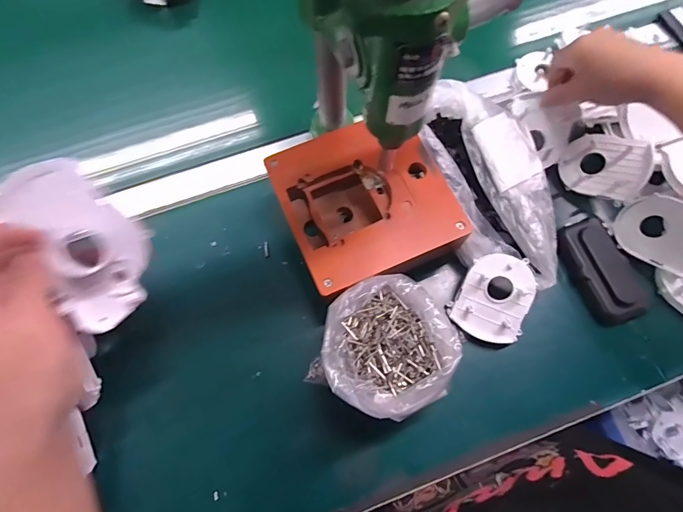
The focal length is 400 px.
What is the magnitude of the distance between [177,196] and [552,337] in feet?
1.394

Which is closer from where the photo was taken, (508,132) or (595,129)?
(508,132)

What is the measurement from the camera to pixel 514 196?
0.404m

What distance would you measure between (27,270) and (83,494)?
145 mm

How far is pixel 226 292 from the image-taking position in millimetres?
409

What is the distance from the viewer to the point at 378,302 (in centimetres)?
34.2

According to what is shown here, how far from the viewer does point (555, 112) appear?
0.419 m

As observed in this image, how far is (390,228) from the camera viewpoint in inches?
14.45

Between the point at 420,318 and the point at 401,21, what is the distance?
219 mm

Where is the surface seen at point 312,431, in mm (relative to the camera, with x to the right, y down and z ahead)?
(-28, 169, 382)

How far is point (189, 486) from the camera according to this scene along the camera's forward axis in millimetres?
353

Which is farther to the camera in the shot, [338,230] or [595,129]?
[595,129]

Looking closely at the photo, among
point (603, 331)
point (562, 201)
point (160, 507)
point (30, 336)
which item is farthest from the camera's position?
point (562, 201)

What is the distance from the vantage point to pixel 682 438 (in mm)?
684

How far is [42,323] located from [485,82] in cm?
52.7

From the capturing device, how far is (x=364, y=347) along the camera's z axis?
0.323 metres

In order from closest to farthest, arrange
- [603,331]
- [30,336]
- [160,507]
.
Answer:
1. [30,336]
2. [160,507]
3. [603,331]

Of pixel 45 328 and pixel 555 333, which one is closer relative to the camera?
pixel 45 328

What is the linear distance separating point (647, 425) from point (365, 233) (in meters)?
0.688

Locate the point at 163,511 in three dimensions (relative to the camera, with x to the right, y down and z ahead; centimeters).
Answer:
(-15.4, 22.1, 34.3)

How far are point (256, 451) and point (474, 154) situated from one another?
1.213 ft

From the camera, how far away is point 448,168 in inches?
15.95

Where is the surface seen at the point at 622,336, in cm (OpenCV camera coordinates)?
(27.6, 7.9, 39.0)
